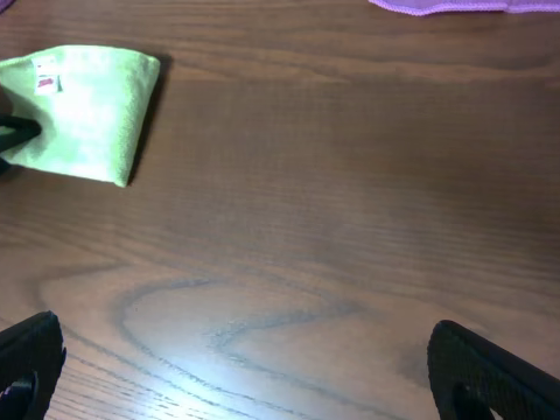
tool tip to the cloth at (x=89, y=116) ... 304 millimetres
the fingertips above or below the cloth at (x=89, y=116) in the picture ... below
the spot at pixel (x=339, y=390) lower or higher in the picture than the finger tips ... lower
